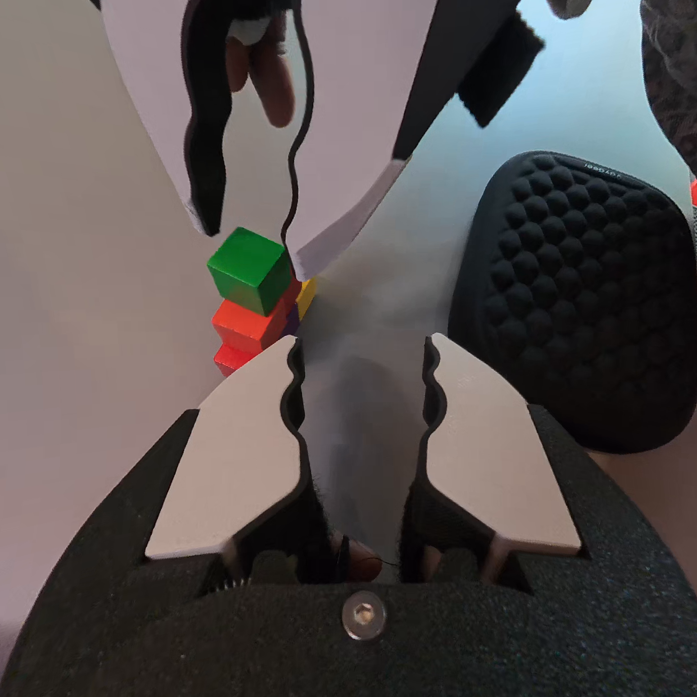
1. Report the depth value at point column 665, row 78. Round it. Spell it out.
eighteen centimetres
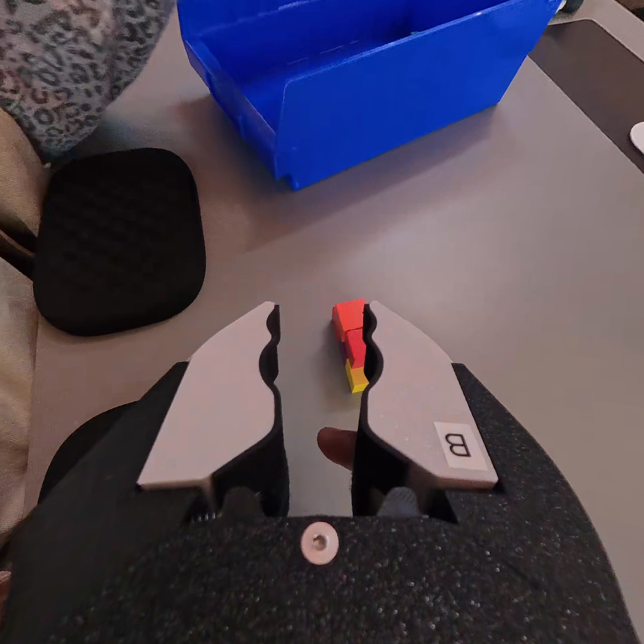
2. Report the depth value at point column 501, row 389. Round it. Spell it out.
twenty-two centimetres
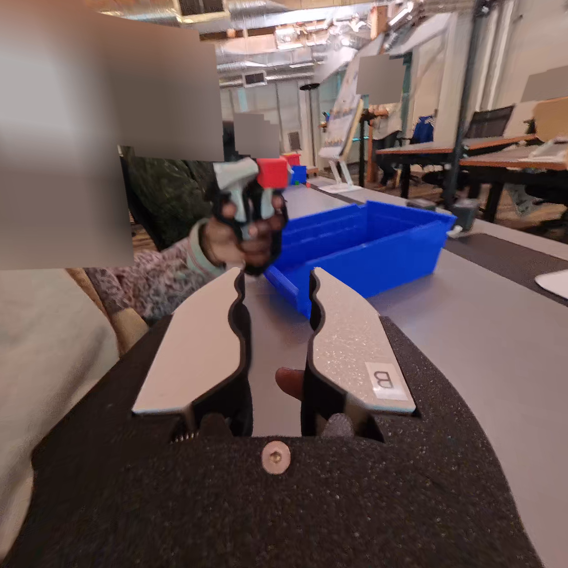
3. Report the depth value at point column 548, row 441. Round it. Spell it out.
twenty-one centimetres
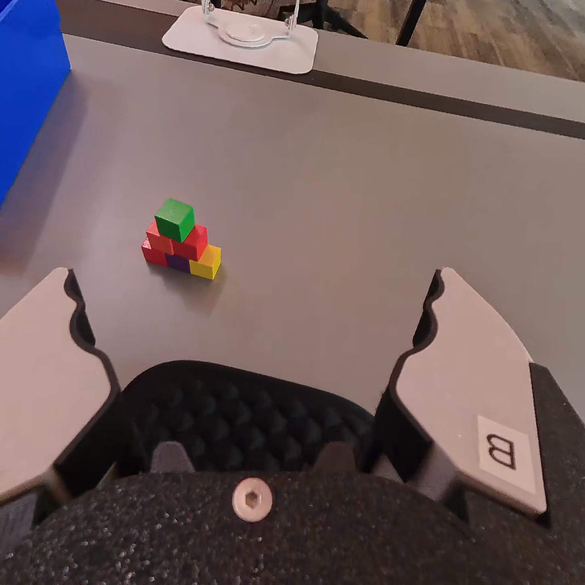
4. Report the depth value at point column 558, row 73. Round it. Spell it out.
two hundred thirty-seven centimetres
